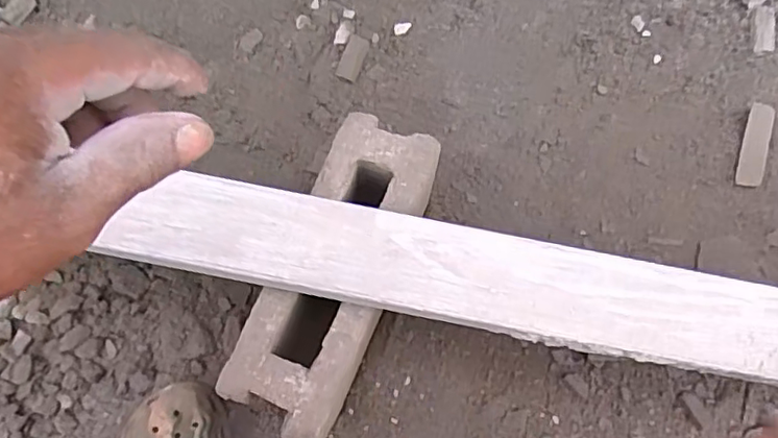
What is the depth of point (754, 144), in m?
0.749
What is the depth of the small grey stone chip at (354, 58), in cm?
80.3
